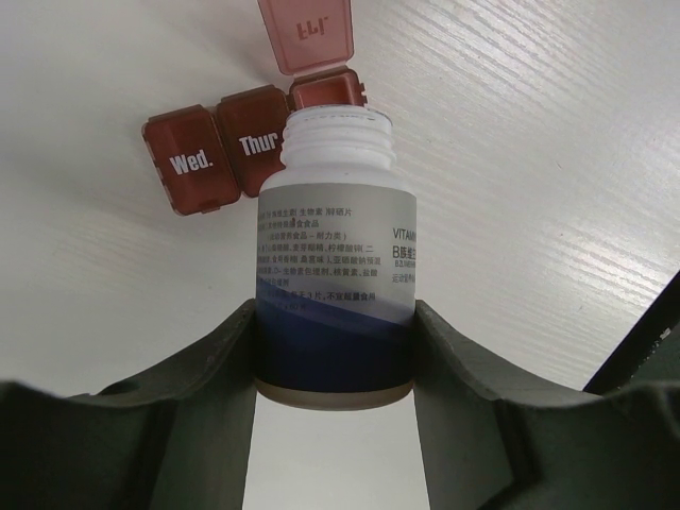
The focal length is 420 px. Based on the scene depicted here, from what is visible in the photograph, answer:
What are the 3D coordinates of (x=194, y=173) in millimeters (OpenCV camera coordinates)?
(-59, -34, 164)

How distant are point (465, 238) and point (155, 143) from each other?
14.7 centimetres

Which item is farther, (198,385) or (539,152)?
(539,152)

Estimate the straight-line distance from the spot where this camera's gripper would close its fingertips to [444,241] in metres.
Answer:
0.084

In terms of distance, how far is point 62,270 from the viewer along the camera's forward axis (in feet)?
0.645

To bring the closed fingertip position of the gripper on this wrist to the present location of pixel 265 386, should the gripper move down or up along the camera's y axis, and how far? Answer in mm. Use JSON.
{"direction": "down", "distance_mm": 19}

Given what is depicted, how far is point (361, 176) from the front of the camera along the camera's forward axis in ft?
0.371

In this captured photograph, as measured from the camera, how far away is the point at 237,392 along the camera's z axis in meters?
0.106

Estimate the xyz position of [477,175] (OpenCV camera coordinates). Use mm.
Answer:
(64, -39, 198)

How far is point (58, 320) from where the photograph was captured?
0.677 ft

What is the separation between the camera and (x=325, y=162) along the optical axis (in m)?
0.118

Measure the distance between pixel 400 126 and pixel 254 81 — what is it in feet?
0.215

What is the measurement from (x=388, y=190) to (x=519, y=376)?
2.31 inches

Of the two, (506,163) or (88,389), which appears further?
(88,389)

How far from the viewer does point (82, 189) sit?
0.183 metres

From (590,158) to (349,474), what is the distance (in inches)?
9.07

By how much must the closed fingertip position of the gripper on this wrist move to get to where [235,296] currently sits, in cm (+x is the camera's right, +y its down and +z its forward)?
(-5.3, 0.2, 6.1)

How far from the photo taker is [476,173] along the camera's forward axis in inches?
7.77

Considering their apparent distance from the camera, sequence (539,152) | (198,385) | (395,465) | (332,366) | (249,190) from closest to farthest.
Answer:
(198,385), (332,366), (249,190), (539,152), (395,465)

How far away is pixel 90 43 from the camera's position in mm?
162

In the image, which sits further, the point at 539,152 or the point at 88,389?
the point at 88,389

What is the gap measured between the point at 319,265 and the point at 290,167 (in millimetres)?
33

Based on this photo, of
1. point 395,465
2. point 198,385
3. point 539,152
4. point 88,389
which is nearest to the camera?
point 198,385

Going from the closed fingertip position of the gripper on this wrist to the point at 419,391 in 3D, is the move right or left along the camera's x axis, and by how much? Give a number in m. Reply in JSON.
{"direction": "right", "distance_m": 0.024}

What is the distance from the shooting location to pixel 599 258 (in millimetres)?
222

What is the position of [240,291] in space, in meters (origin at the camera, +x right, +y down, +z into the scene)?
(-0.052, 0.017, 0.209)

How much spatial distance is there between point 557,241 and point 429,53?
0.379 ft
